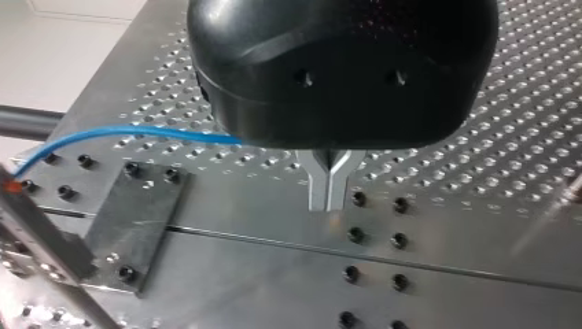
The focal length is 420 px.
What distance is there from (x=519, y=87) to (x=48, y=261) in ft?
1.303

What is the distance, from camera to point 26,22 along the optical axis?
1.620 m

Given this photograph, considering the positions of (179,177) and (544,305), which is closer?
(544,305)

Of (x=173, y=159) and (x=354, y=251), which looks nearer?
(x=354, y=251)

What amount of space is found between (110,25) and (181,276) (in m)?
1.622

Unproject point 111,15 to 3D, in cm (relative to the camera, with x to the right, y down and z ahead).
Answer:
(-70.0, -60.6, 160.6)

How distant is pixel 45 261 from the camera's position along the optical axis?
141 mm

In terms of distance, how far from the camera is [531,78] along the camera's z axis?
397 mm

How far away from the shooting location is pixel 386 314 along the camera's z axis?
0.256m

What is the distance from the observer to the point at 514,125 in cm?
35.5

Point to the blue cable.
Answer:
[124,130]

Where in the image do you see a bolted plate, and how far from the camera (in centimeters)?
(137,220), 29.0 centimeters

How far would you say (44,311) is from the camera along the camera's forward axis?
0.255 meters

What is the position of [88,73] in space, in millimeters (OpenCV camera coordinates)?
(-707, -345, 1439)

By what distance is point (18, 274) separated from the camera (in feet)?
0.876

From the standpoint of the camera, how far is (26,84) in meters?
1.404

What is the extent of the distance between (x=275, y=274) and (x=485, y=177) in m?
0.178

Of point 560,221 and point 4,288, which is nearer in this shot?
point 4,288

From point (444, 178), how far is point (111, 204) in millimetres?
246
